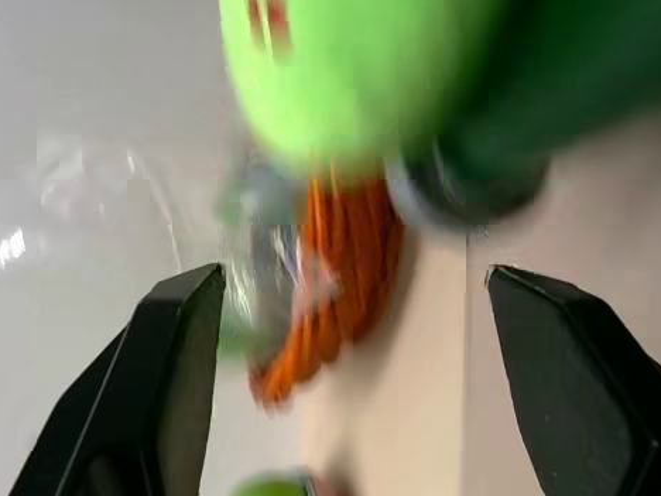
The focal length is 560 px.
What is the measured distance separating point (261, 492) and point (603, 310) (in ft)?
1.115

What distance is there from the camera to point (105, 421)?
0.205ft

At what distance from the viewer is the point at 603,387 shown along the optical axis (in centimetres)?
6.9

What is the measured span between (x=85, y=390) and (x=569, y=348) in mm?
63

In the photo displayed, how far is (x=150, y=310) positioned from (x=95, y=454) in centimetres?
2.1

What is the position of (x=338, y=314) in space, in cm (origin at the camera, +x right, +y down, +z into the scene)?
(0.4, 3.8, 31.8)

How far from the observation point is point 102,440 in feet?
0.199

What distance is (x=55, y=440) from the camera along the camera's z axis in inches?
2.43

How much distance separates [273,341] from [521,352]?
27.9 cm

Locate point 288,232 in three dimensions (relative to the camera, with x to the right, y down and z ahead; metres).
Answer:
(-0.023, -0.008, 0.305)

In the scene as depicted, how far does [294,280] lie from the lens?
0.300 m

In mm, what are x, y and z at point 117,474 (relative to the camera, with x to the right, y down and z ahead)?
(-24, 26, 62)

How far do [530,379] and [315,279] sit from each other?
206 millimetres

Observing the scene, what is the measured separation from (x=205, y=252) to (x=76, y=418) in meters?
0.279

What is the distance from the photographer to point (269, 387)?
37.2 centimetres

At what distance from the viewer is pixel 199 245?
0.341 meters

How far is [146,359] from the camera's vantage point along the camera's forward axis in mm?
68

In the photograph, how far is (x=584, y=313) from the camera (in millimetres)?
79
